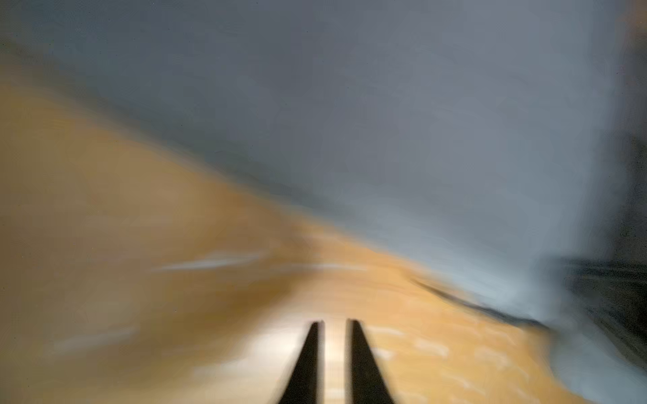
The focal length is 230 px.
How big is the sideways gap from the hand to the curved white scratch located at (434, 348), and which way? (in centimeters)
7.6cm right.
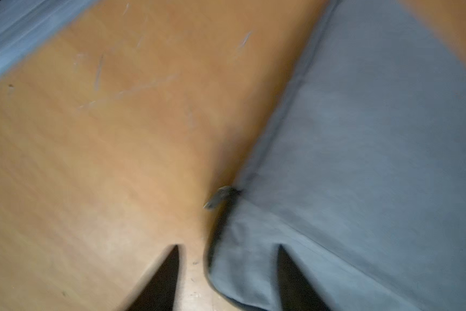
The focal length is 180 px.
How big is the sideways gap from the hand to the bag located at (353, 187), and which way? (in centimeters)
12.2cm right.
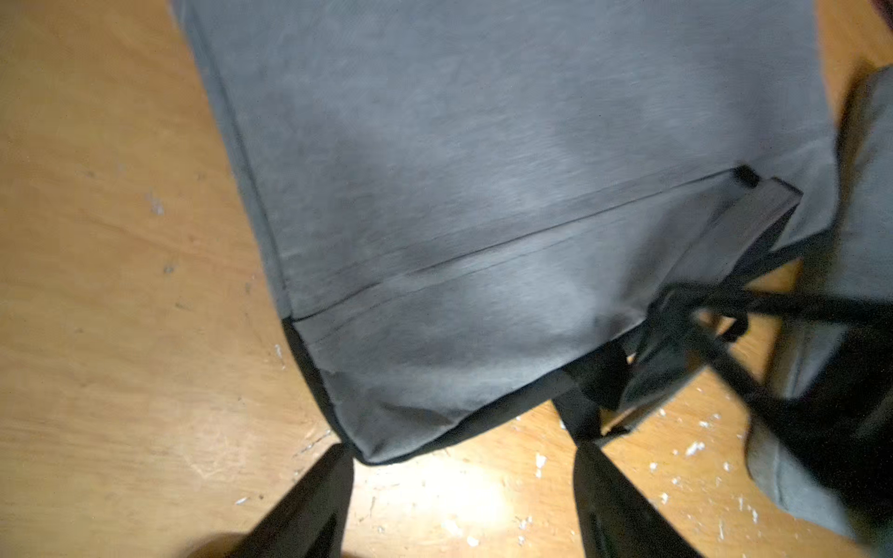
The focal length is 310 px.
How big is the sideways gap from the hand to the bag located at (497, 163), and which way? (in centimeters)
2.5cm right.
